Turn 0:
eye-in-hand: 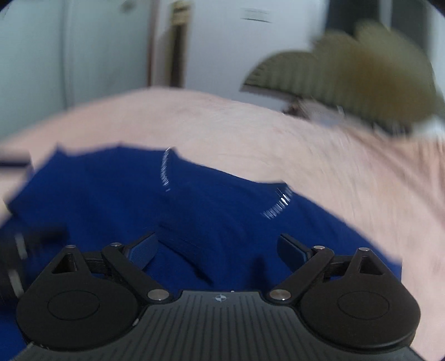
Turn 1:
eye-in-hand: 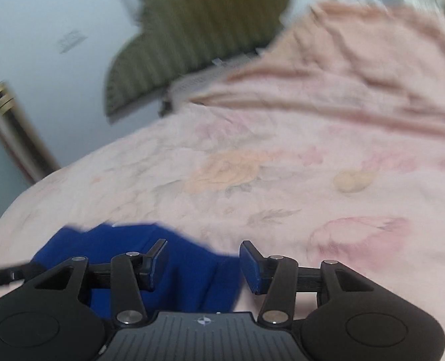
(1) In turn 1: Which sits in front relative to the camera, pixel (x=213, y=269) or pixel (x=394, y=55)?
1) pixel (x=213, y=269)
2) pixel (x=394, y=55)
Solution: 1) pixel (x=213, y=269)
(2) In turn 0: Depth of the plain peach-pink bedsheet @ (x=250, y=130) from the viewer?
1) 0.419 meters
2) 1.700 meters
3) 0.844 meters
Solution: 1) 0.419 meters
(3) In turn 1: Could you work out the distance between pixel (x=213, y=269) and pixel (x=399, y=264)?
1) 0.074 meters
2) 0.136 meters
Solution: 2) 0.136 meters
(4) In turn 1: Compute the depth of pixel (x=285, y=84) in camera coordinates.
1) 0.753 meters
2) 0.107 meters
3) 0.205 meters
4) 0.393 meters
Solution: 4) 0.393 meters
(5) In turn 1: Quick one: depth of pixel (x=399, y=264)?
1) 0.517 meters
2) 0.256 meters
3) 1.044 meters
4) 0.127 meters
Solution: 4) 0.127 meters
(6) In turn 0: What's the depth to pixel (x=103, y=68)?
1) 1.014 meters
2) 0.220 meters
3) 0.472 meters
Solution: 1) 1.014 meters
